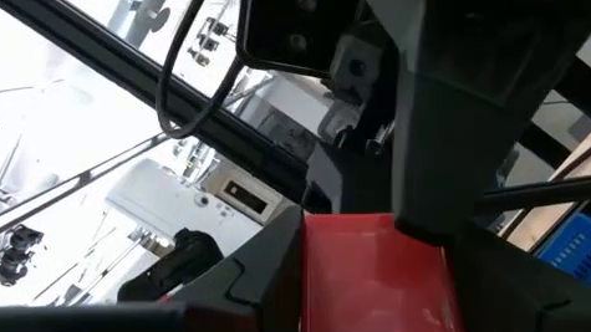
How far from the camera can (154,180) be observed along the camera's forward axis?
13.403 ft

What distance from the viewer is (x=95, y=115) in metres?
3.650

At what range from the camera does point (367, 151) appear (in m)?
0.175

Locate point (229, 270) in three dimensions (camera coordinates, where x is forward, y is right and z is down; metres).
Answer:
(0.072, -0.011, 0.018)

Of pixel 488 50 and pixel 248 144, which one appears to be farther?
pixel 248 144

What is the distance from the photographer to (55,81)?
11.574 feet

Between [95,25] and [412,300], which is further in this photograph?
[95,25]

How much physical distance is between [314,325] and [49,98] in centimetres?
403.9

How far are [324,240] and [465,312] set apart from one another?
3.4 centimetres

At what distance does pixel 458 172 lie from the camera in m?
0.083

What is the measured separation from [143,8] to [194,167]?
1841mm

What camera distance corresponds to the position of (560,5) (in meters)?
0.087

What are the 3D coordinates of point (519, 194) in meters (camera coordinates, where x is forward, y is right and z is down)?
(0.407, 0.236, 0.030)

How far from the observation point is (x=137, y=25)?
11.128ft

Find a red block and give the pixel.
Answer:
[371,291]

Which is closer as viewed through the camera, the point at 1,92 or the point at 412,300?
the point at 412,300

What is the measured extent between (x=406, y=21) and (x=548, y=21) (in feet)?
0.108

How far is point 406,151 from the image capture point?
8.5cm
